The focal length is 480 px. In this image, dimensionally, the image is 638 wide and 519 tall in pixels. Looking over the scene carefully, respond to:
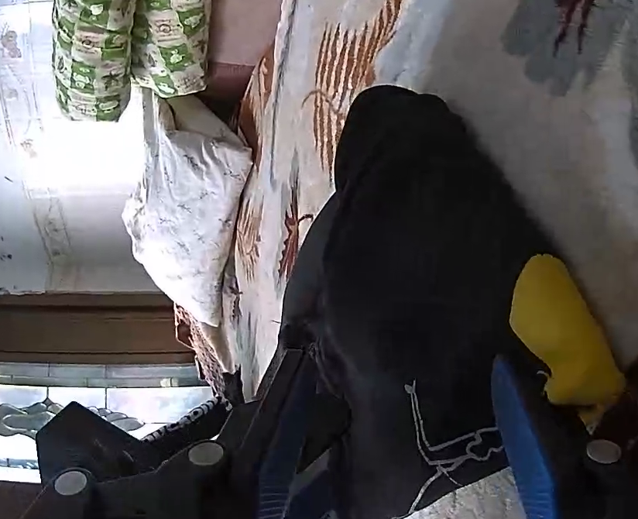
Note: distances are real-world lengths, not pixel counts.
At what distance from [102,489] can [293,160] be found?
1.184 feet

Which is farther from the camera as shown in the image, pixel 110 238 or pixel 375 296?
pixel 110 238

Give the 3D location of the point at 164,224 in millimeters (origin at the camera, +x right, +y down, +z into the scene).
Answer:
(-251, -54, 740)

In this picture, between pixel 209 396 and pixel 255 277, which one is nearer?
pixel 255 277

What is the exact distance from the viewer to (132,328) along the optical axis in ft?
4.555

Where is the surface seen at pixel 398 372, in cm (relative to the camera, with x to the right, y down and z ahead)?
(2.5, 3.7, 15.1)

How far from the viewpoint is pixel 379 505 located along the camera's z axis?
0.562 feet

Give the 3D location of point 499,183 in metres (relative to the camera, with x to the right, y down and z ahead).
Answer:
(0.052, -0.022, 0.130)

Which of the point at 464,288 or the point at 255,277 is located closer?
the point at 464,288

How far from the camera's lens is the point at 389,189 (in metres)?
0.154

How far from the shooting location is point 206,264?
757 millimetres

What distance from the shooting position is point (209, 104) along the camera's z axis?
0.686 meters

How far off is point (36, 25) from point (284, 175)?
2.529ft

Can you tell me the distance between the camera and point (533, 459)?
0.261 feet

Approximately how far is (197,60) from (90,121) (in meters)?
0.165

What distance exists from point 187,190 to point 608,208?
64.9cm

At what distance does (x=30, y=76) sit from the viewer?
2.863 feet

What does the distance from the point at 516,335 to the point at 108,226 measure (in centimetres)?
139.1

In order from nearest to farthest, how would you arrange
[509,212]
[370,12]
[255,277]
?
[509,212] < [370,12] < [255,277]

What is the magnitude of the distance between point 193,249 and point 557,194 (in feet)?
2.249

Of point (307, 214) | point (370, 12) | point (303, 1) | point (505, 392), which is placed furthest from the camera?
point (303, 1)

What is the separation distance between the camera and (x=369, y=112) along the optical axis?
0.552 feet

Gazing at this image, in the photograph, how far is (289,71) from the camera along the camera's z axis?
452 mm
